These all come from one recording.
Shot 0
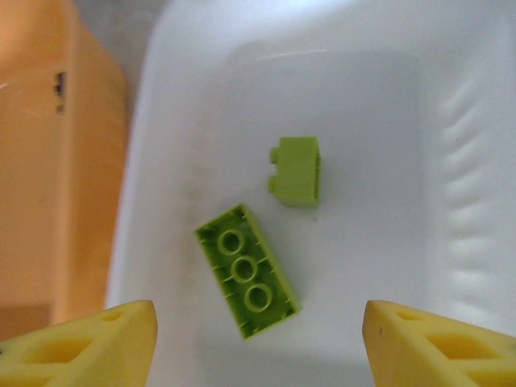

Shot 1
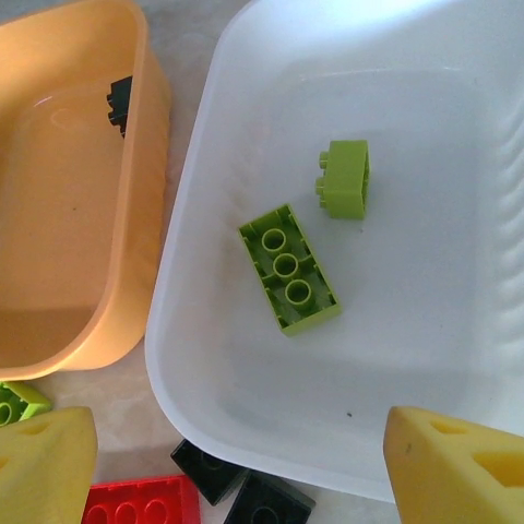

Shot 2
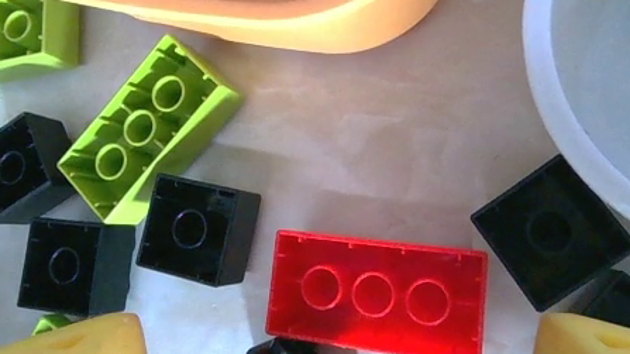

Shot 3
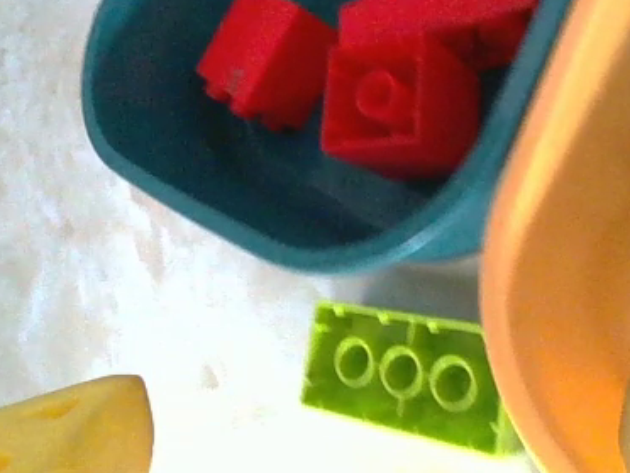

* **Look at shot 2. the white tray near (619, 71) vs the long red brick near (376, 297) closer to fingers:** the long red brick
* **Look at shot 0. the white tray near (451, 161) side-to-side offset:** 102 mm to the right
